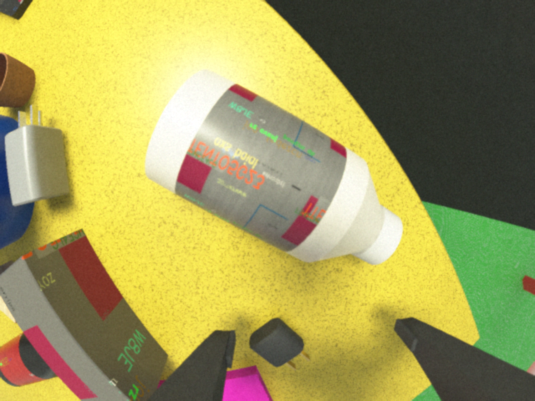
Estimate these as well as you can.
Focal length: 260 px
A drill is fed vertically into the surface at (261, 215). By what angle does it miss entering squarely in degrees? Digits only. 32
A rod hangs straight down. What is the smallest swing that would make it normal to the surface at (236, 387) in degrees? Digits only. 0
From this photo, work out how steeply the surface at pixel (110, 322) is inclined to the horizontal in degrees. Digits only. 90
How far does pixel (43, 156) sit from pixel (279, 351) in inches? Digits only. 7.4
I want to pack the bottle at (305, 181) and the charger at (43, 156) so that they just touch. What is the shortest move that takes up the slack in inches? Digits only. 2.8
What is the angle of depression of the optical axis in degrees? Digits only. 81
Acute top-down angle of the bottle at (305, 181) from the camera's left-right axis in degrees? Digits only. 29
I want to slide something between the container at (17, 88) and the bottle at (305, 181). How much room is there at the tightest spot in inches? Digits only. 5.2
